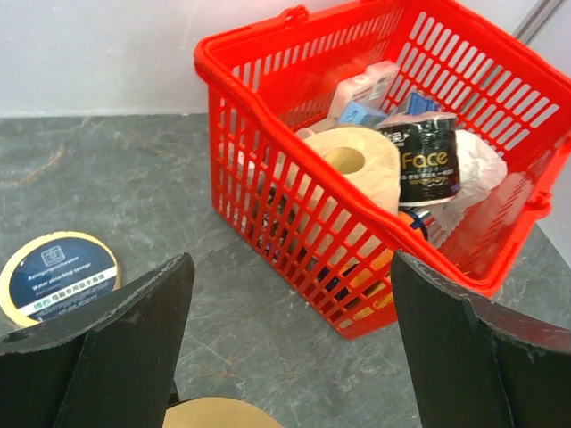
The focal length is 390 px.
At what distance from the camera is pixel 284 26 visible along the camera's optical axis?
1.312 ft

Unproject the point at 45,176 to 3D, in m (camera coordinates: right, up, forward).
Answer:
(-0.305, 0.047, 0.496)

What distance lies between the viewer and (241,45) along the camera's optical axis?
370 millimetres

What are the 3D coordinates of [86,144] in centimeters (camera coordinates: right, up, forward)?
(-27.6, 9.7, 54.1)

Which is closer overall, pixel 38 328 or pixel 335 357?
pixel 38 328

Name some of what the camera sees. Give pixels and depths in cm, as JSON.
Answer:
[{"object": "red basket", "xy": [270, 177], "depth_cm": 37.2}, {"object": "paper roll", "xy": [355, 160], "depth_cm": 38.8}, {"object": "yellow-rimmed round tin", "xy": [59, 274], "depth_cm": 39.3}, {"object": "grey table", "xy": [45, 170], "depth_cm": 50.2}]

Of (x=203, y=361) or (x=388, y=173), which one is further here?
(x=203, y=361)

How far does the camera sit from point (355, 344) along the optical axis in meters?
0.474

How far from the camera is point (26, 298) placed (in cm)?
37.2

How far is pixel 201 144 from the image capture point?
0.595 metres

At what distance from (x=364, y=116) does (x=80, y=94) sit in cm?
40.7

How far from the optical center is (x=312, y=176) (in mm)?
299

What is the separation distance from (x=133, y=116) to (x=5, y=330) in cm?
33.8

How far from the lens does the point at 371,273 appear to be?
1.196 feet

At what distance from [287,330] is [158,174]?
278mm

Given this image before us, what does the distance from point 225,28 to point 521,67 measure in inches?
16.69

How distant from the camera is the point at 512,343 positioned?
0.066m

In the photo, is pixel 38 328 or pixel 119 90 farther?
pixel 119 90
